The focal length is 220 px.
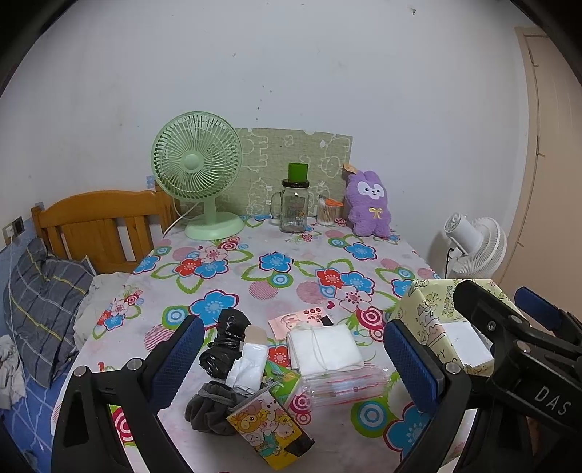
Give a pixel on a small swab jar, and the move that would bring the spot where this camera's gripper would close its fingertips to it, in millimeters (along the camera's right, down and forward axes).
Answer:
(326, 213), offset (98, -157, 528)

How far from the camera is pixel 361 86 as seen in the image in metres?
0.538

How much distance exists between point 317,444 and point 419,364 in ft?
0.597

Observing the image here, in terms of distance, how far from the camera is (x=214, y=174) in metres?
0.446

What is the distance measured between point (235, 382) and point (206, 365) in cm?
4.1

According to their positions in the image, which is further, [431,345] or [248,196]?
[248,196]

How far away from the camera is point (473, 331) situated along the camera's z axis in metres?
0.288

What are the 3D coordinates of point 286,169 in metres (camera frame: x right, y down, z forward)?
(-0.021, -0.262, 0.662)

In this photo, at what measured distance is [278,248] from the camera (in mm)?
533

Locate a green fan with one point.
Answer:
(198, 175)

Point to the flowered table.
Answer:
(291,269)

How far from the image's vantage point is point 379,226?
2.014ft

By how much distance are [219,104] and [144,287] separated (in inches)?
21.54

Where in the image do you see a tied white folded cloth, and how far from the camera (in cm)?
[324, 348], 26.1 cm

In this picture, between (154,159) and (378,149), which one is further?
(378,149)

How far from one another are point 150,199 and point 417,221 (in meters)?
0.978

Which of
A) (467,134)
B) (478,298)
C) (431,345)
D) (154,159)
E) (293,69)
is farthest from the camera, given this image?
(467,134)

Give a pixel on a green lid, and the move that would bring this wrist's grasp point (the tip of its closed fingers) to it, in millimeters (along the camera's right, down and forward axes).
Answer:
(298,173), offset (12, -242, 415)

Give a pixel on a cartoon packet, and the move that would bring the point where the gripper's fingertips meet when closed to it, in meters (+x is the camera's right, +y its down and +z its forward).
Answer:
[269,431], offset (-0.021, 0.124, 0.023)

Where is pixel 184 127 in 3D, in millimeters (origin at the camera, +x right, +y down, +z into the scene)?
(-229, -266, 376)

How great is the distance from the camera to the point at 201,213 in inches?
27.56

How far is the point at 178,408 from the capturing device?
186mm

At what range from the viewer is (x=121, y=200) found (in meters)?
0.597
